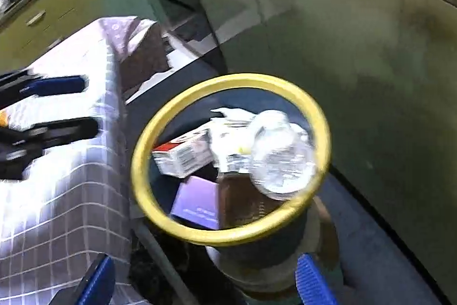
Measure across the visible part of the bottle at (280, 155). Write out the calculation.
Physical size: about 5.9 cm
Endpoints: (250, 155), (314, 155)
Size in pixels = 314 - 250 = 64 px
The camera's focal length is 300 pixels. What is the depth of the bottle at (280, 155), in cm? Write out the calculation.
Depth = focal length * physical size / size in pixels = 300 * 5.9 / 64 = 27.7 cm
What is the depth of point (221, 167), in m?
0.34
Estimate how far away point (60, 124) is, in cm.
20.3
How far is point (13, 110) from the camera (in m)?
0.51
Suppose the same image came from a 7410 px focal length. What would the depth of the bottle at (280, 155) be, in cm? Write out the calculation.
Depth = focal length * physical size / size in pixels = 7410 * 5.9 / 64 = 683.1 cm
